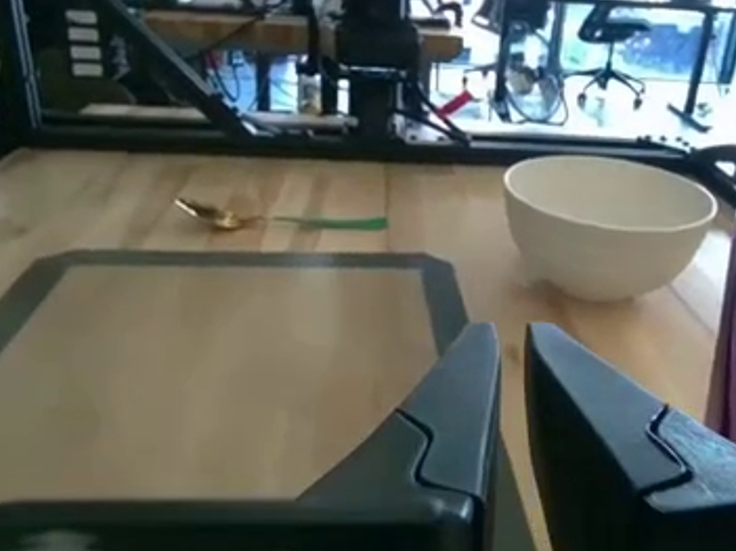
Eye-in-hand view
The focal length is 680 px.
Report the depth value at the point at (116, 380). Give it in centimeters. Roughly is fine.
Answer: About 39 centimeters
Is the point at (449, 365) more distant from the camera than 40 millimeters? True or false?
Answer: True
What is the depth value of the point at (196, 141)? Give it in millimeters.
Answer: About 735 millimeters
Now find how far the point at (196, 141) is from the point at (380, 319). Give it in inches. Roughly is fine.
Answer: About 15 inches
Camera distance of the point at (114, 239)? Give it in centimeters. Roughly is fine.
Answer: About 54 centimeters
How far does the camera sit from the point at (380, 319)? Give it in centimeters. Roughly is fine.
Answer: About 44 centimeters
